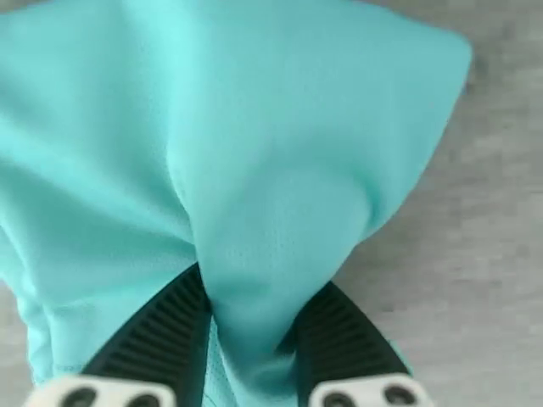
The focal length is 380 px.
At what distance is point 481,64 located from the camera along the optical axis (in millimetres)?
122

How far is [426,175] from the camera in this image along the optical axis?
0.137 meters

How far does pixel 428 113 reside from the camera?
0.110 metres

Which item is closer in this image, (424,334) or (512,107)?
(512,107)

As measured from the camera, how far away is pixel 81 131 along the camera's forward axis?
11.9 cm

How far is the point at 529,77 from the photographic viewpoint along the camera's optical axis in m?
0.123

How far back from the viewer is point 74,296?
0.471ft

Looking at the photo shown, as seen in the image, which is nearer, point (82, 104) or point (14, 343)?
point (82, 104)

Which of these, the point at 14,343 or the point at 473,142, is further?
the point at 14,343

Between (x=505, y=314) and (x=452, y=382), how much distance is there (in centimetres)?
4.3

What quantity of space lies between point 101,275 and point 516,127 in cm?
15.3

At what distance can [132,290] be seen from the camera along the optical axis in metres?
0.142

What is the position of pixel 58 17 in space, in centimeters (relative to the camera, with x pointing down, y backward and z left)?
(-5.4, -11.1, 6.4)

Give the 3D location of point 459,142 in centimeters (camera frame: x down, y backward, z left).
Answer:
(-2.1, -13.1, -6.2)

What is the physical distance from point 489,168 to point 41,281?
164mm

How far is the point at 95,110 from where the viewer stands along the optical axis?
4.66 inches

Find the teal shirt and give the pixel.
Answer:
(255, 152)

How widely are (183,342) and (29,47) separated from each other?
98 millimetres
